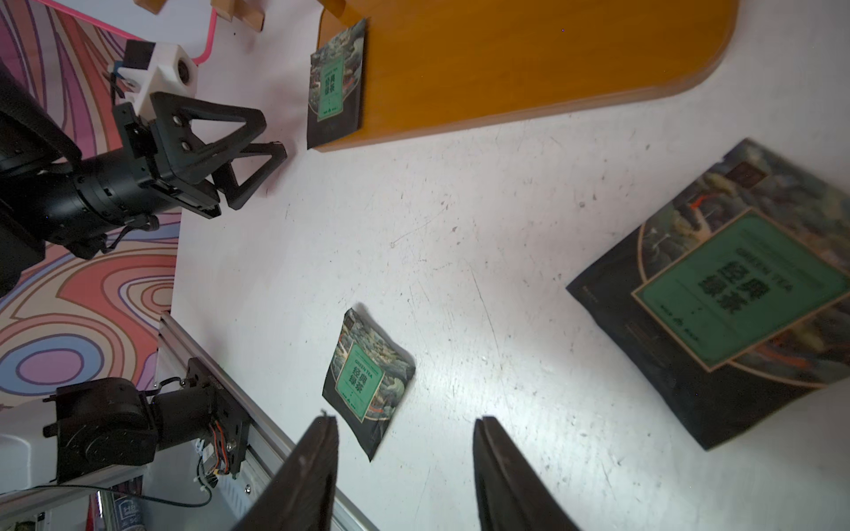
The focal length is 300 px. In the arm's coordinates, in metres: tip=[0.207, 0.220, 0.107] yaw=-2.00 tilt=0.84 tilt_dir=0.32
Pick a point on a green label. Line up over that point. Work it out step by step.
Green label: at (361, 375)
Spot straight below the gripper: (514, 377)
Gap right in the picture ≈ -0.119 m
Gap up in the picture ≈ -0.015 m
Picture right, in the arm's axes = (cos(yaw), sin(yaw)) = (cos(-2.00), sin(-2.00)) = (-0.416, -0.909)
Picture up, in the arm's axes = (-sin(yaw), cos(yaw)) = (0.909, -0.416)
Move = gap right × picture right + gap up × picture up = -0.119 × (-0.416, -0.909) + (-0.015) × (0.909, -0.416) = (0.036, 0.114) m
New position = tip + move = (0.207, 0.220) + (0.036, 0.114) = (0.243, 0.334) m
Length of the move = √(0.036² + 0.114²) = 0.120 m
Lined up to begin with (within 0.02 m)? 0.120 ≥ 0.02, so no
